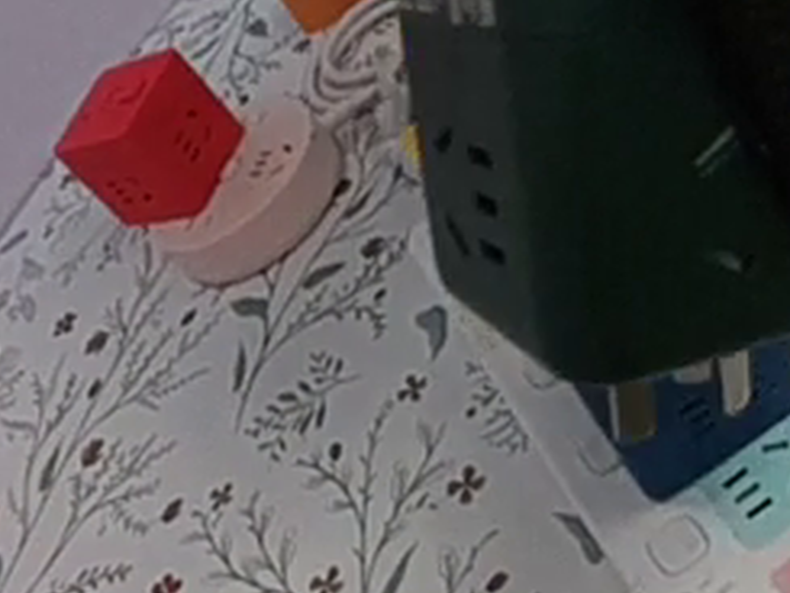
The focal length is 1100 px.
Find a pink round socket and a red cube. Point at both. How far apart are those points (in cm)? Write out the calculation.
Pink round socket: pixel (282, 175), depth ≈ 50.1 cm
Red cube: pixel (153, 136), depth ≈ 48.6 cm
Offset in the image plane ≈ 6.1 cm
Depth offset = 50.1 − 48.6 = 1.5 cm
Distance = √(offset in the image plane² + depth offset²) = √(6.1² + 1.5²) = 6.3 cm
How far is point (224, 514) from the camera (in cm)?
42.2
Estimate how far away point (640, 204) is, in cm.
12.2
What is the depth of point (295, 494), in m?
0.412
